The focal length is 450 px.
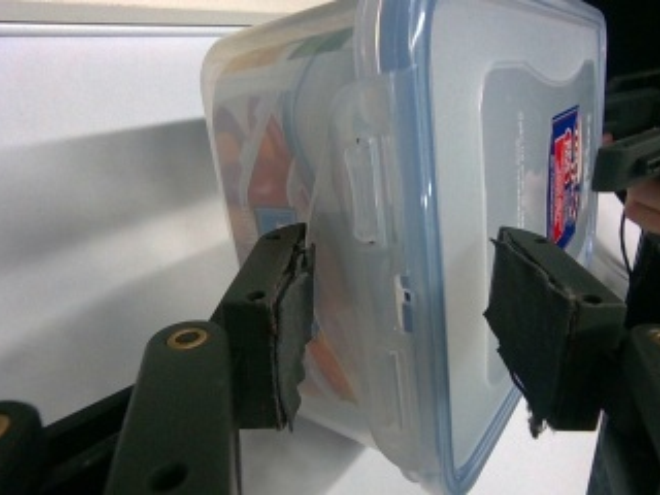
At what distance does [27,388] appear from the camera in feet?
0.386

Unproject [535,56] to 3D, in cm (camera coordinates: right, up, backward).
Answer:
(7.3, 6.8, -15.3)

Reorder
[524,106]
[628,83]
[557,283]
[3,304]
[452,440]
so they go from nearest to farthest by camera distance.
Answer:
[557,283], [452,440], [3,304], [524,106], [628,83]

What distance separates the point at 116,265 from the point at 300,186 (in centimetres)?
7.6

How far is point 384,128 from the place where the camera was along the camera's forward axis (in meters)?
0.083

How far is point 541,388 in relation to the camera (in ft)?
0.258

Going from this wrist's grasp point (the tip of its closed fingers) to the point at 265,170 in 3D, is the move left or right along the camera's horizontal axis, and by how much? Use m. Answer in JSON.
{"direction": "left", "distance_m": 0.034}

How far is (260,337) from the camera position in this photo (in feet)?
0.249

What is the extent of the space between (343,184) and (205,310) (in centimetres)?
8.4

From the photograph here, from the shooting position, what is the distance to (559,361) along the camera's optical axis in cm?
7.3

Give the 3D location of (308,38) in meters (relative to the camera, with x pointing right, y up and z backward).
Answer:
(-0.005, 0.045, -0.097)

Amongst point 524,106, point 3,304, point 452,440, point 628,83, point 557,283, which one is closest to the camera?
point 557,283

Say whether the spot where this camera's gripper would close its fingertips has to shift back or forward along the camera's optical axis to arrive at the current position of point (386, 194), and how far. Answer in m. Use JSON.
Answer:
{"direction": "back", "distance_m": 0.026}

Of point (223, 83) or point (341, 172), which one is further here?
point (223, 83)

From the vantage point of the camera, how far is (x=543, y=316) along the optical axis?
0.078 metres

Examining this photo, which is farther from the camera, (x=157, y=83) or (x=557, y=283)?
(x=157, y=83)

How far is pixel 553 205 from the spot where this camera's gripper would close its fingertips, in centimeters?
10.7

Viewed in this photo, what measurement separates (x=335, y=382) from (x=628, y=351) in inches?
2.87

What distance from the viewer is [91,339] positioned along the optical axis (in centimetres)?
13.1

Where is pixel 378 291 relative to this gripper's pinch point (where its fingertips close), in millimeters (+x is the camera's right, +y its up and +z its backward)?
(-7, -2, 20)

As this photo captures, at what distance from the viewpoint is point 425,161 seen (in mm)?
84

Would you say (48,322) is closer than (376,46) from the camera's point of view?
No

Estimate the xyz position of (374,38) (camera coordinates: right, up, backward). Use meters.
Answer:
(0.008, 0.038, -0.081)

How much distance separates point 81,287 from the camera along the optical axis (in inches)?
5.37

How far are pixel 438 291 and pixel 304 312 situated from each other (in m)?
0.027

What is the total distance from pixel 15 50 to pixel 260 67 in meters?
0.110

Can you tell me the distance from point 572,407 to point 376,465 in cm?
10.6
